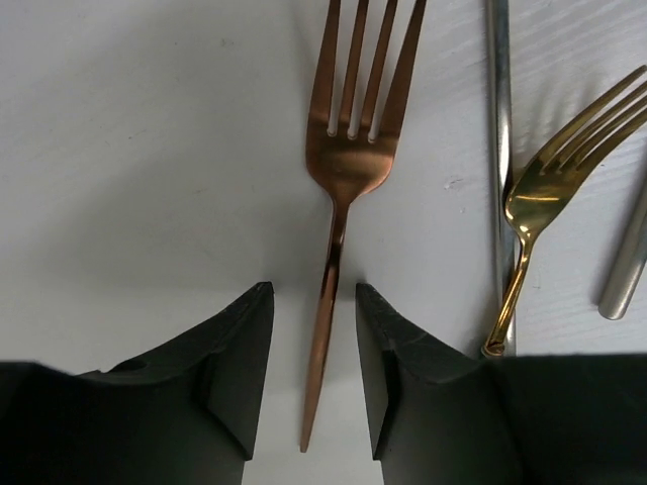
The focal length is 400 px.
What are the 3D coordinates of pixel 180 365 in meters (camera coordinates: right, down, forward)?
(-0.028, 0.022, 0.075)

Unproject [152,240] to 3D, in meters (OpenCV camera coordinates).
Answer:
(-0.064, -0.003, 0.146)

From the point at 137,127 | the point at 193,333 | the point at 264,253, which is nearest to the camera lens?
the point at 193,333

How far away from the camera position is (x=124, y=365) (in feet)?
0.248

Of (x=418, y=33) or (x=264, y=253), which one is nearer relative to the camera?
(x=418, y=33)

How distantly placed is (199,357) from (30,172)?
0.339 feet

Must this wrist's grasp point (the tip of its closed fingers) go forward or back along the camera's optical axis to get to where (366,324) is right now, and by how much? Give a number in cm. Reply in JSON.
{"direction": "back", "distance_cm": 4.0}

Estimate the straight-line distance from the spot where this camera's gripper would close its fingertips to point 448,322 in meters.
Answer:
0.057

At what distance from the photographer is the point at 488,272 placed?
0.143 meters

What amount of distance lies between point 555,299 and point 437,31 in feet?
0.348

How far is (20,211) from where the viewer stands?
0.468 ft

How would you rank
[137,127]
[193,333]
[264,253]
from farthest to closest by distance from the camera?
[264,253] → [137,127] → [193,333]

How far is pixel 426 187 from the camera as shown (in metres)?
0.126

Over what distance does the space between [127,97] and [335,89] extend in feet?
0.202

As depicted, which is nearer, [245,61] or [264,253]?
[245,61]

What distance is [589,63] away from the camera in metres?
0.102

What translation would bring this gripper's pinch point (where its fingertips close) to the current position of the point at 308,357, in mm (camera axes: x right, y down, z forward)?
(-2, 32, 27)

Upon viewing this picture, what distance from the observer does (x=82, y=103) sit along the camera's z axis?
0.387 ft

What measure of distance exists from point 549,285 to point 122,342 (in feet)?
0.596

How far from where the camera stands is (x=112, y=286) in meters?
0.161

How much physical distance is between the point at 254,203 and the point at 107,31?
0.205ft

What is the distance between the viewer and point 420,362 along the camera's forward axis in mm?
74

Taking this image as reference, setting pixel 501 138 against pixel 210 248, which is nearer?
pixel 501 138

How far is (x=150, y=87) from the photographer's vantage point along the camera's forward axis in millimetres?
114

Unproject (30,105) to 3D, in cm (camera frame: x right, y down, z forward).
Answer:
(-9.0, -4.4, 12.0)

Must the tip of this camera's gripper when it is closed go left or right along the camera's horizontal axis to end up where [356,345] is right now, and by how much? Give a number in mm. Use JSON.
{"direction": "right", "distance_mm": 19}

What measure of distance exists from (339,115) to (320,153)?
0.012 metres
